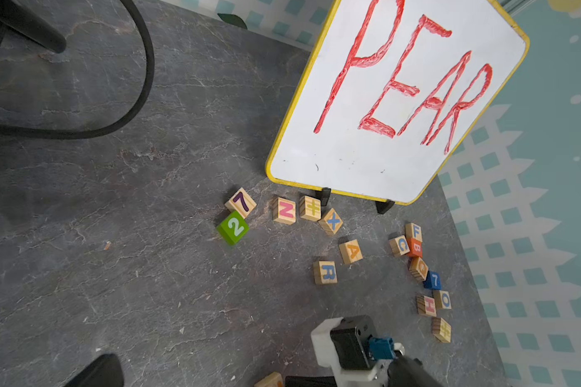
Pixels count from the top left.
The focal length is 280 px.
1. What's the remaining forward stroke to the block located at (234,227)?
around 23.6 centimetres
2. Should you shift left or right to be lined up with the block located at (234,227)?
left
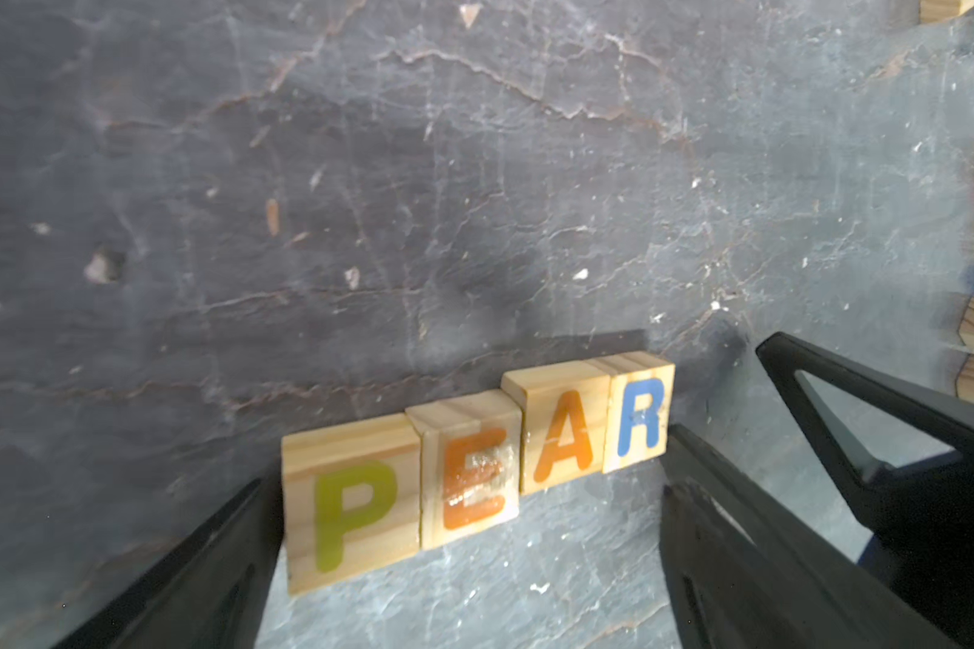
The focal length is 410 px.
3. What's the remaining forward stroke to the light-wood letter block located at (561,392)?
around 2.5 centimetres
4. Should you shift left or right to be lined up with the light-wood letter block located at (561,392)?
right
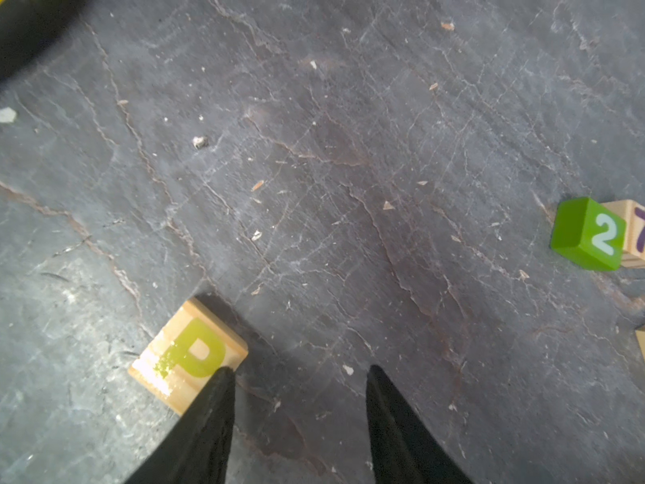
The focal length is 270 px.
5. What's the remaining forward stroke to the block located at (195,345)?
around 0.9 centimetres
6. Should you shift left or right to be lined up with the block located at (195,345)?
left
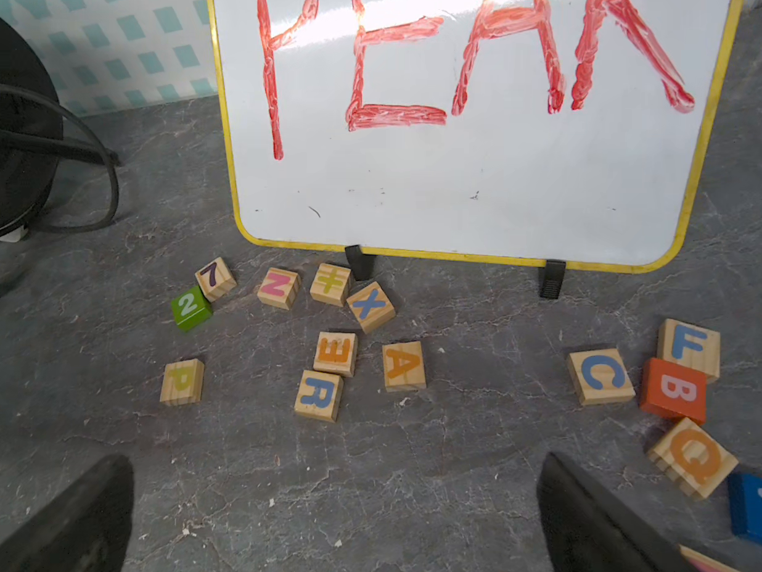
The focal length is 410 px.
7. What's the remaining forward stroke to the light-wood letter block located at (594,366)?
around 15.4 centimetres
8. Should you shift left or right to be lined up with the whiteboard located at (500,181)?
right
